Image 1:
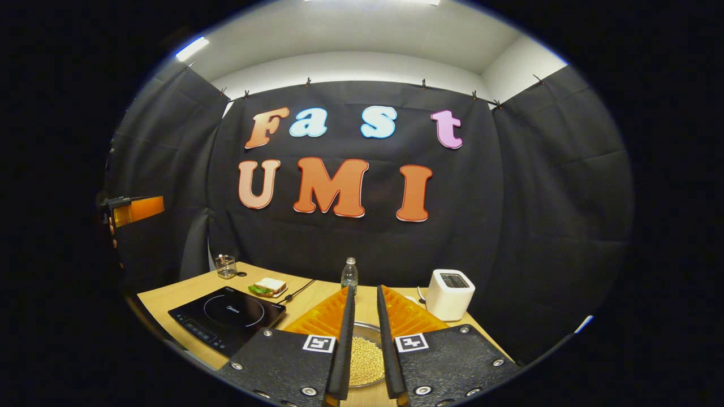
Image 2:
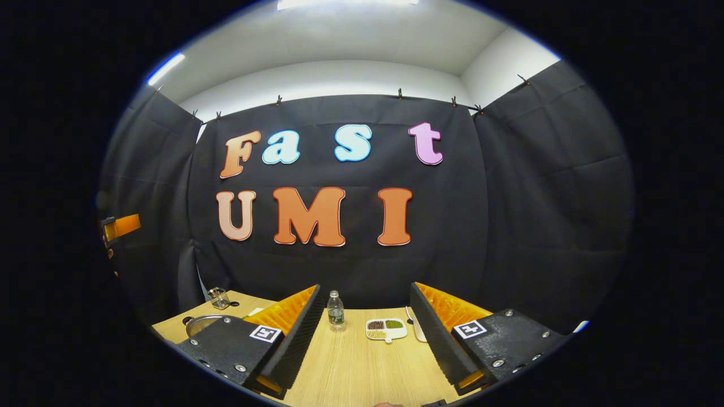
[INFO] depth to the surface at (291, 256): 80.4 cm.
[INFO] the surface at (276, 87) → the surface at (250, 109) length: 50.4 cm.
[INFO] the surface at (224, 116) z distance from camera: 83.8 cm.
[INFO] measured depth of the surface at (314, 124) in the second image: 87.1 cm.
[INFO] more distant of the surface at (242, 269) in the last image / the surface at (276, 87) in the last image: The surface at (276, 87) in the last image.
